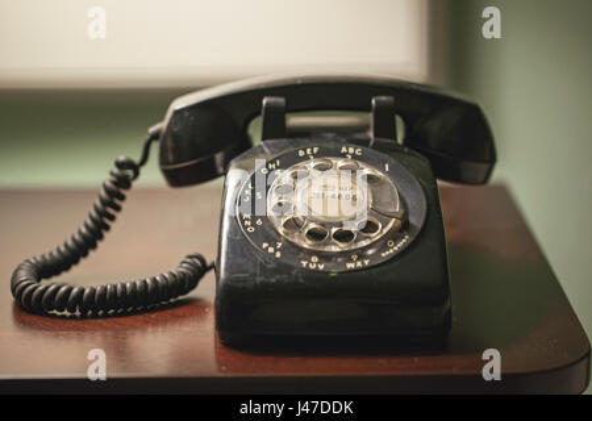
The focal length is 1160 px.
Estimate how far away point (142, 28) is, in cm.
106.8
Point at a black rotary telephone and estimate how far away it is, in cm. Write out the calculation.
Position in the image: (299, 207)
Endpoints: (15, 274), (492, 163)
Apparent span = sqrt((492 - 15)**2 + (274 - 163)**2) = 490 px
True span ~ 32.1 cm
Depth = focal length * true span / apparent span = 1160 * 32.1 / 490 = 76.0 cm
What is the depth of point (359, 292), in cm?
69.0
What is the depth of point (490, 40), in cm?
107.4
